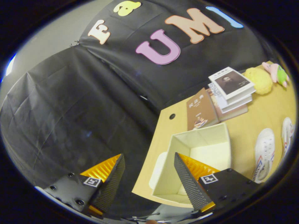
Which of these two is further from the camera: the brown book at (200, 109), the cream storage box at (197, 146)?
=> the brown book
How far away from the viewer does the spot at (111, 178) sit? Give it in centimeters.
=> approximately 7.5cm
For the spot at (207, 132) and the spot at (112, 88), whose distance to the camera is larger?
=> the spot at (112, 88)
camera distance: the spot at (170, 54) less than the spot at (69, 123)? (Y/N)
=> N
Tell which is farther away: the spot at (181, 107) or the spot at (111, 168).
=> the spot at (181, 107)
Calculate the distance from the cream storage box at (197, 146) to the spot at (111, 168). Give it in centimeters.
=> approximately 37.8cm
